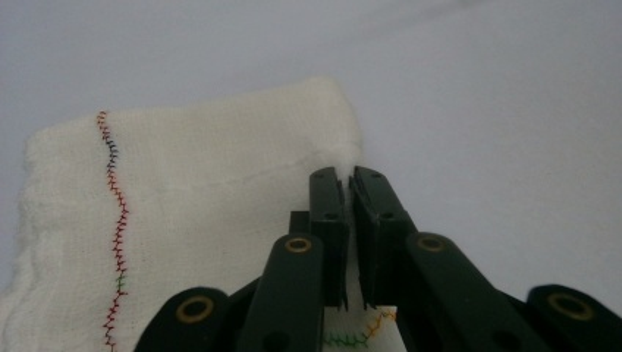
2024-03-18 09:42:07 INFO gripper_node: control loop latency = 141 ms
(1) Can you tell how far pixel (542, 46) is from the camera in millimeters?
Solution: 205 mm
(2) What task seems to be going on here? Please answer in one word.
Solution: Folding
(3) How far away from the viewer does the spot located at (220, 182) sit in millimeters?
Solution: 113 mm
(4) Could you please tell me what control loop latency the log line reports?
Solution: 141 ms
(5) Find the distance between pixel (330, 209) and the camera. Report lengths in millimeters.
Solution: 81 mm
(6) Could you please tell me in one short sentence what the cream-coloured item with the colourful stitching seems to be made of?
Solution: It seems to be made of a soft woven fabric, such as cotton.
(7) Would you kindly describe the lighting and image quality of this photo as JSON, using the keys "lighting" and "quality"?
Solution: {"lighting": "dim and soft", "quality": "slightly soft and grainy"}
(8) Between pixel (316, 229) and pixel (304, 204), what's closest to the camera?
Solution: pixel (316, 229)
